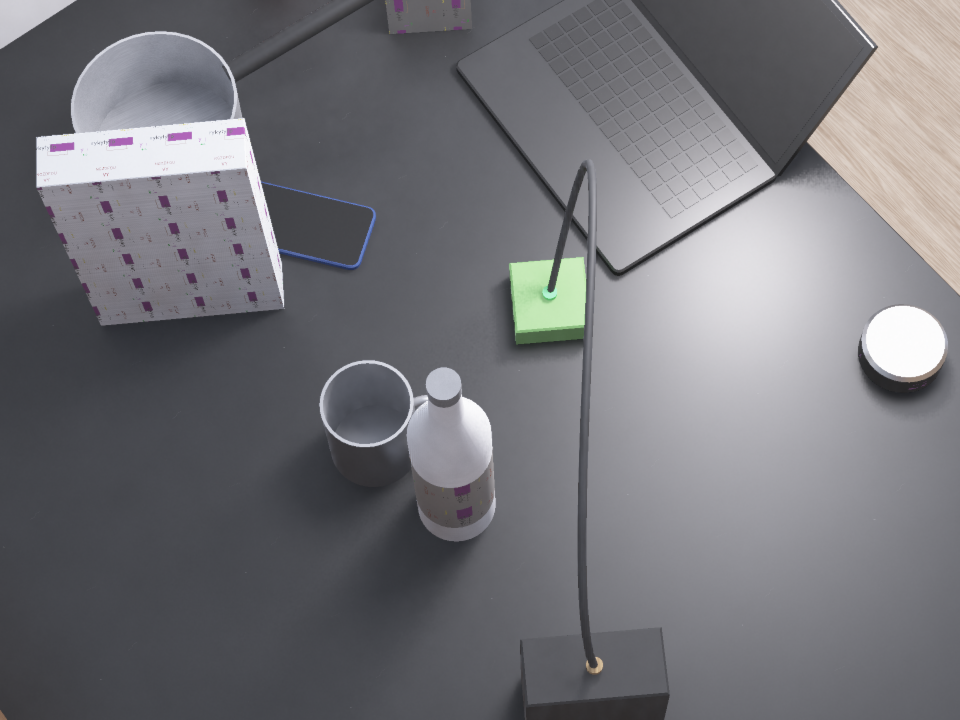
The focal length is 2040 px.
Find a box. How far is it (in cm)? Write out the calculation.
Position in the image: (163, 220)
Opposite edges: (57, 232), (268, 212)
Span in pixels = sqrt((268 - 57)^2 + (232 - 212)^2) = 212 px
Real span: about 19.7 cm
Distance from the camera = focal length * real span / span in pixels = 2040 * 19.7 / 212 = 189.6 cm
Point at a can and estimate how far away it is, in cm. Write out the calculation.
Position in the image: (902, 348)
Opposite edges: (886, 389), (918, 308)
Span in pixels = sqrt((918 - 886)^2 + (389 - 308)^2) = 87 px
Real span: about 8.8 cm
Distance from the camera = focal length * real span / span in pixels = 2040 * 8.8 / 87 = 206.3 cm
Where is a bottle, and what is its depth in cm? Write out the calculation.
Position in the image: (451, 460)
Opposite edges: (410, 456), (492, 451)
Span in pixels = sqrt((492 - 410)^2 + (456 - 451)^2) = 82 px
Real span: about 7.3 cm
Distance from the camera = focal length * real span / span in pixels = 2040 * 7.3 / 82 = 181.6 cm
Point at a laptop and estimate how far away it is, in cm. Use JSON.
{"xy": [665, 104], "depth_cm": 216.2}
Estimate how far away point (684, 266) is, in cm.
209.8
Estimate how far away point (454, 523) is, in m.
1.936
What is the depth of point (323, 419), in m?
1.924
